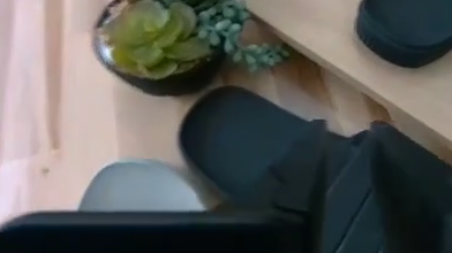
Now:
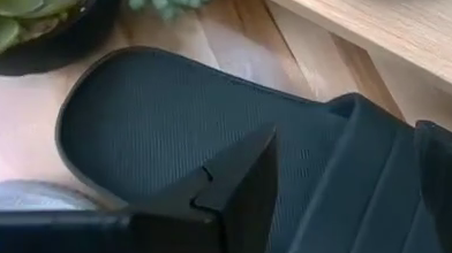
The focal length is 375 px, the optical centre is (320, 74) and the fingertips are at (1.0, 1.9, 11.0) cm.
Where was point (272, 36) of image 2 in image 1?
[320, 92]
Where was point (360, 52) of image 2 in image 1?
[382, 109]
